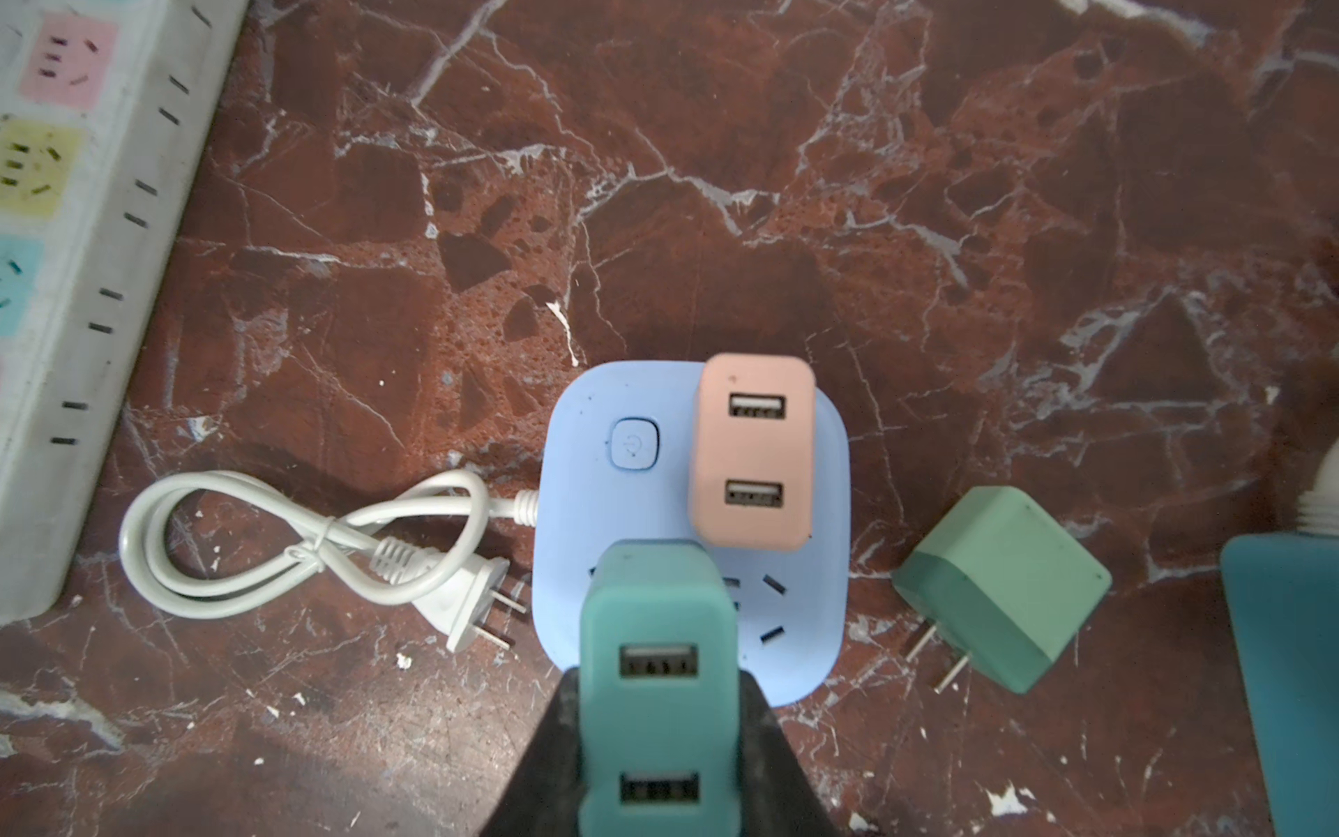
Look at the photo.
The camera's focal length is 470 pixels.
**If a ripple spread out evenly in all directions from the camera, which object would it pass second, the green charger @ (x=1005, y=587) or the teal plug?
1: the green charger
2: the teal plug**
1

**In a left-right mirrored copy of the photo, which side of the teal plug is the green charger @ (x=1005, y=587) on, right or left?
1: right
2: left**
2

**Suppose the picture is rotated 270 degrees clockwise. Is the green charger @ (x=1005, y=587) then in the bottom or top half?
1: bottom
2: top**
2

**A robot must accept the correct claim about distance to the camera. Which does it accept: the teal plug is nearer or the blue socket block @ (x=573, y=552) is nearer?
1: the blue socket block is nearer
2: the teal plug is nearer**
2

